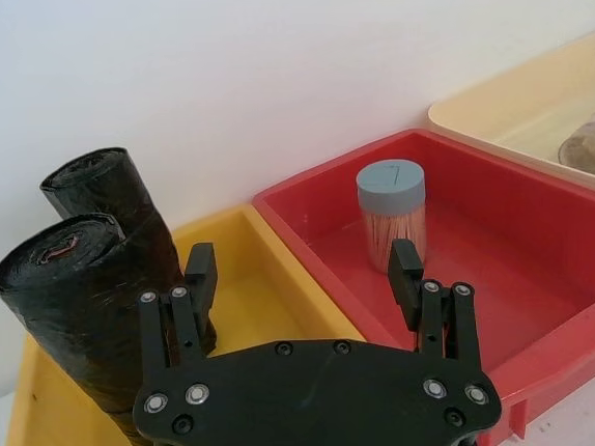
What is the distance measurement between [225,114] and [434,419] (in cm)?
27.8

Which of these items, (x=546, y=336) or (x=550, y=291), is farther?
(x=550, y=291)

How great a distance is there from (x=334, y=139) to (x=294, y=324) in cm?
17.5

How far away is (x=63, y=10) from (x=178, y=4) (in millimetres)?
73

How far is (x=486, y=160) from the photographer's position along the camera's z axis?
335 mm

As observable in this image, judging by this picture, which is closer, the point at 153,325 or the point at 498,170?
the point at 153,325

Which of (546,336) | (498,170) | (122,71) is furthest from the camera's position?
(498,170)

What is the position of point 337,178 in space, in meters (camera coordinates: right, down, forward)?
(0.038, -0.042, 0.391)

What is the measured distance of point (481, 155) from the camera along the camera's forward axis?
344 mm

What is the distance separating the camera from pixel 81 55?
0.849ft

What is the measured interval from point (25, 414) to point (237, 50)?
0.901ft

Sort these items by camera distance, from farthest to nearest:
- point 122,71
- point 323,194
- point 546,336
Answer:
point 323,194, point 122,71, point 546,336

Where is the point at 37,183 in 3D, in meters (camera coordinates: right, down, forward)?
(-0.181, -0.028, 0.279)

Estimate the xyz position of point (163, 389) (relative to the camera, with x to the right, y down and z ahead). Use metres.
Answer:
(-0.034, 0.043, 0.104)

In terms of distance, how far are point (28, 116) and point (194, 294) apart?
0.649 ft

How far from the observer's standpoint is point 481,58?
449 mm

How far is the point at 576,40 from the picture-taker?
1.668ft

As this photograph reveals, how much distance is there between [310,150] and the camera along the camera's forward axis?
377mm

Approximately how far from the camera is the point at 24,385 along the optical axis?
0.237 meters

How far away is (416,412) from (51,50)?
284mm

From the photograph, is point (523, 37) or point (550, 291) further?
point (523, 37)

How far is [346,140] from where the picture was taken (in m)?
0.396

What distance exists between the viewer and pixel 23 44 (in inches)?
9.56
